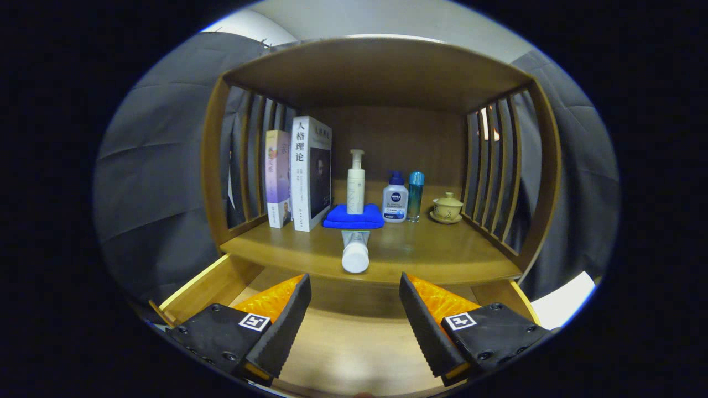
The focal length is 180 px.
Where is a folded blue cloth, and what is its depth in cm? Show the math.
Location: (353, 216)
Endpoints: (327, 216), (381, 216)
Span in pixels = 381 - 327 = 54 px
Real span: about 12.2 cm
Depth = focal length * real span / span in pixels = 180 * 12.2 / 54 = 40.7 cm
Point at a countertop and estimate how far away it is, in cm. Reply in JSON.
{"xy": [426, 254], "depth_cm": 28.5}
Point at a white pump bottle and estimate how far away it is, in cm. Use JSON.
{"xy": [355, 185], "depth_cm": 43.9}
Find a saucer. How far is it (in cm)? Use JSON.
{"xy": [442, 221], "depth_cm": 42.9}
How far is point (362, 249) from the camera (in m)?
0.232
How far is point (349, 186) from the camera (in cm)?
44.6
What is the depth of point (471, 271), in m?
0.222
